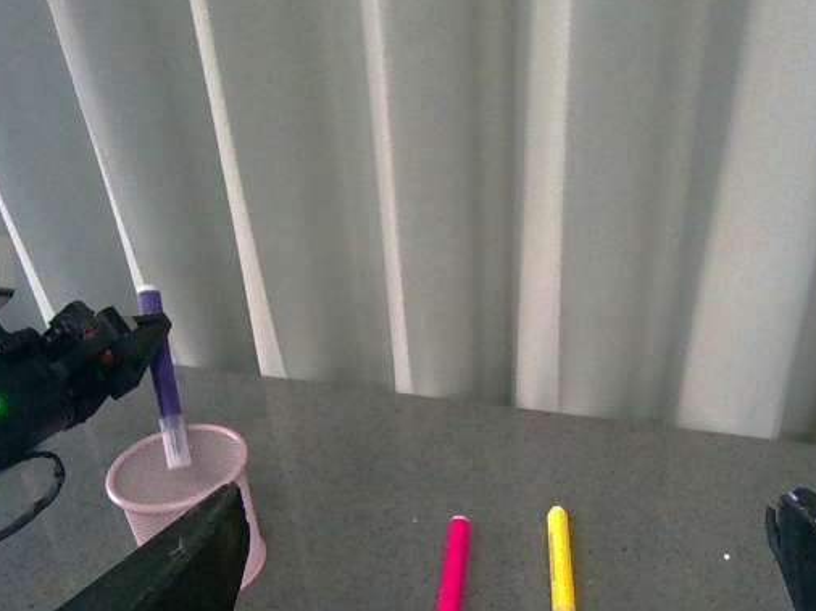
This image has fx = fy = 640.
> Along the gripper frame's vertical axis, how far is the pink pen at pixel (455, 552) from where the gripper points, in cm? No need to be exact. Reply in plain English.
The up/down move of the end effector in its own frame that lines it up with the pink pen at pixel (455, 552) is 29 centimeters down.
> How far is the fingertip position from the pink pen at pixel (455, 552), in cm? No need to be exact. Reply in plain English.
Straight-line range from the fingertips to the pink pen at pixel (455, 552): 39 centimeters.
